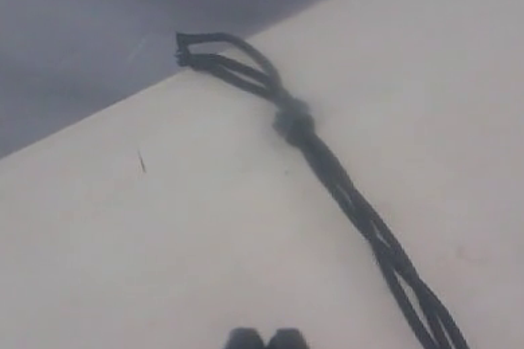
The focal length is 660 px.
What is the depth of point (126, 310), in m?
0.45
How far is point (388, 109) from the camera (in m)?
0.53
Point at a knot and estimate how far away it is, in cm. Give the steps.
Location: (293, 122)
Edges: (279, 133), (307, 105)
Apparent size = sqrt((307 - 279)**2 + (133 - 105)**2) = 40 px
Actual size ~ 3.3 cm
Distance = focal length * actual size / apparent size = 660 * 3.3 / 40 = 54.5 cm
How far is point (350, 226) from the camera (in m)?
0.47
